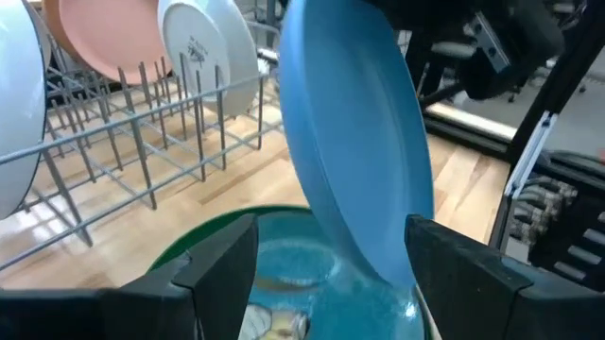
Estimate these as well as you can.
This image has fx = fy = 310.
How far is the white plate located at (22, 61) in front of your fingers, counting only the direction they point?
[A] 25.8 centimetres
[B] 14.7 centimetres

B

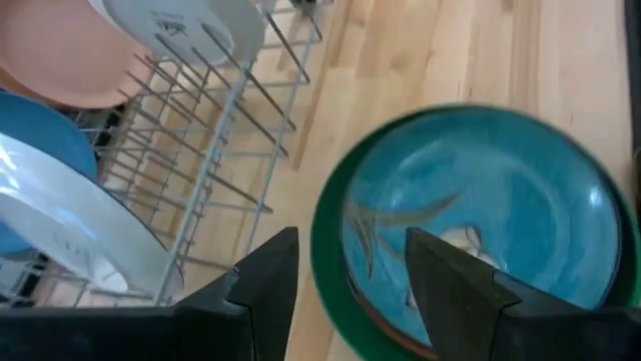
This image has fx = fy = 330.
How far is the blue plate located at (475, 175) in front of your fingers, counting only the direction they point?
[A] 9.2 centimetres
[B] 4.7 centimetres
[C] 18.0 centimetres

C

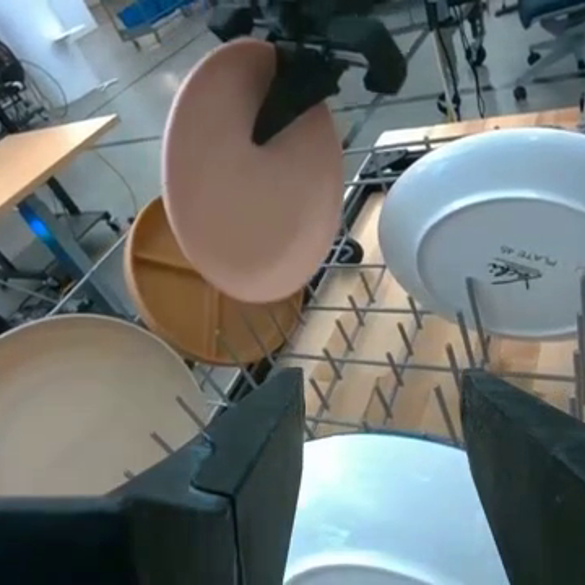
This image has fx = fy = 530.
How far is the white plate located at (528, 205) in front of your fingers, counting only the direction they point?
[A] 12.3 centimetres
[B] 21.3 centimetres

B

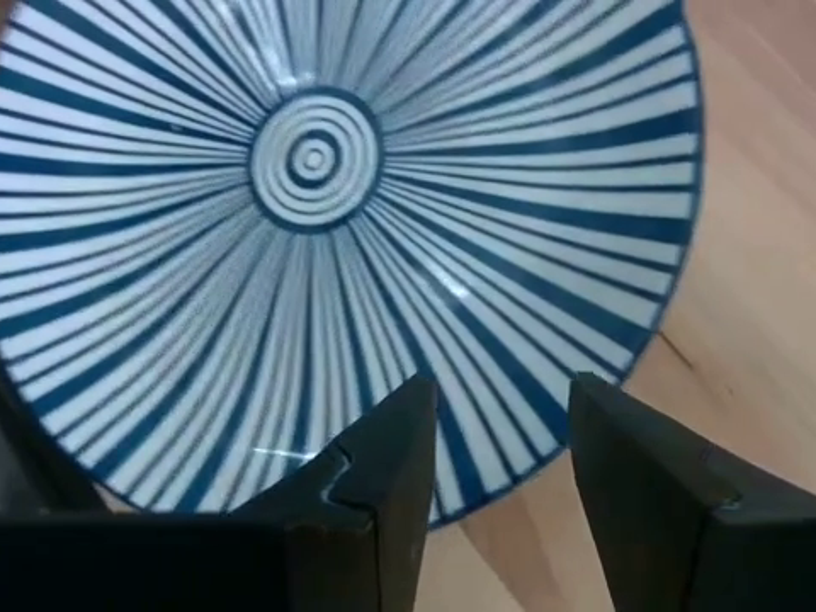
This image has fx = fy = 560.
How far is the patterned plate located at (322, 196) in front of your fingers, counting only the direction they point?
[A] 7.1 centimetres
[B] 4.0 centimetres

A

